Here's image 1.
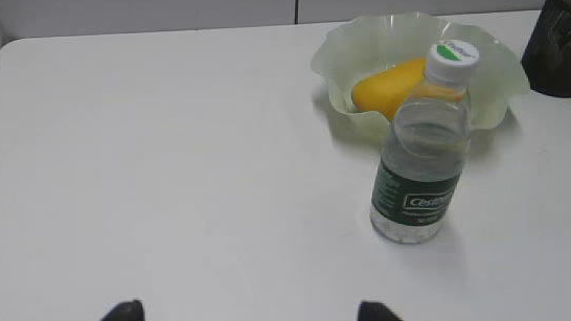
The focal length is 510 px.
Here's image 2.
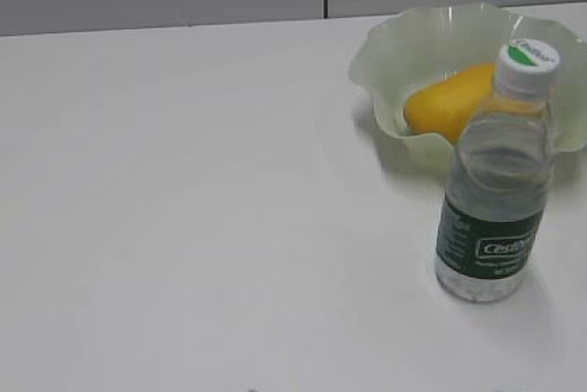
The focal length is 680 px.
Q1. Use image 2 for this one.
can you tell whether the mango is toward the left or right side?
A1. Right.

